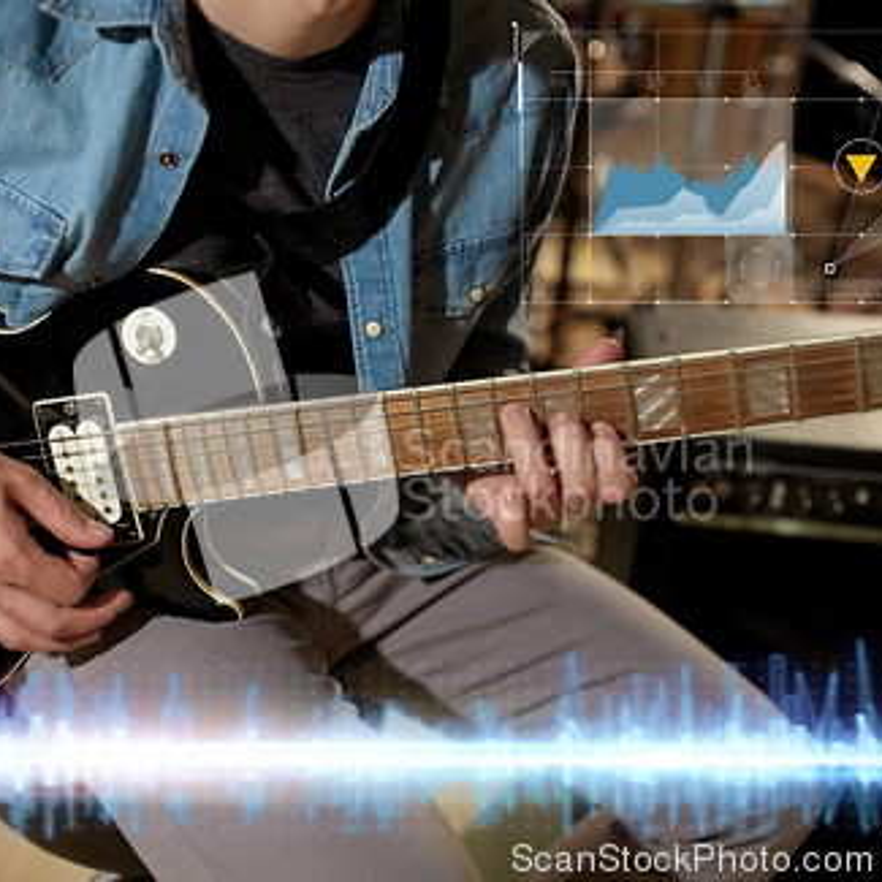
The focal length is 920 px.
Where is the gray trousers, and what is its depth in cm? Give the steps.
Pixel: (424, 677)
Opposite edges: (33, 668), (774, 709)
Size in pixels = √((774 - 33)² + (709 - 668)²) = 742 px
True size ≈ 45.0 cm
Distance from the camera = focal length · true size / size in pixels = 920 · 45.0 / 742 = 55.8 cm
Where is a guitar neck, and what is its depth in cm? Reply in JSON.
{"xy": [476, 416], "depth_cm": 49.0}
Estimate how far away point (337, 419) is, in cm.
49.2
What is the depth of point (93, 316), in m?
0.484
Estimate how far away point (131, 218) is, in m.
0.496
